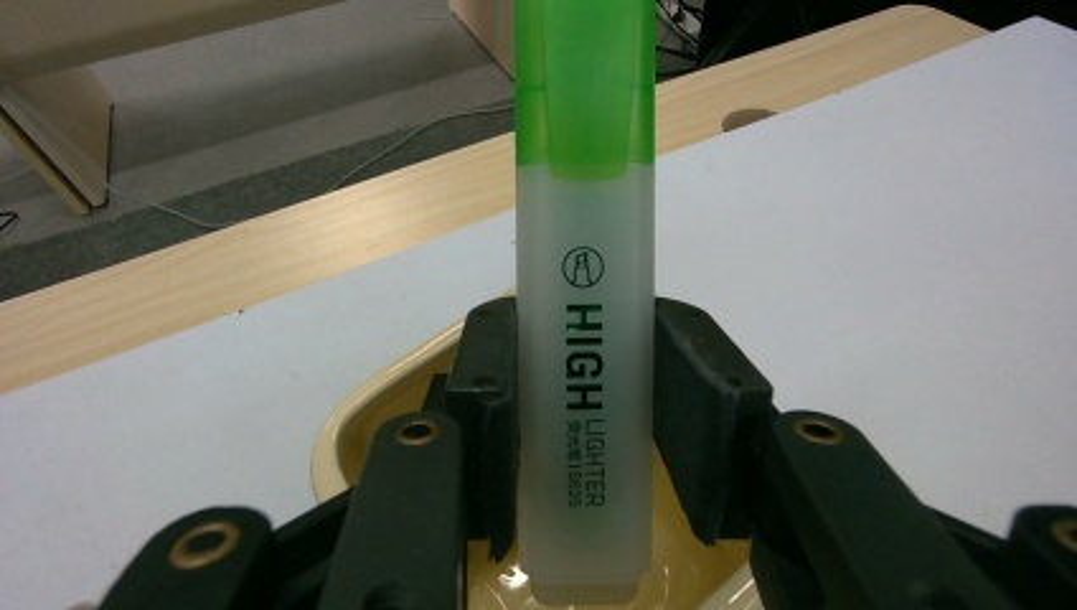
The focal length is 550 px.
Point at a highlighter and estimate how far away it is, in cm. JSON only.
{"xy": [585, 39], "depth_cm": 8.4}
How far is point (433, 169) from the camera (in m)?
0.387
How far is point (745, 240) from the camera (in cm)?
30.3
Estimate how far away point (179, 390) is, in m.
0.260
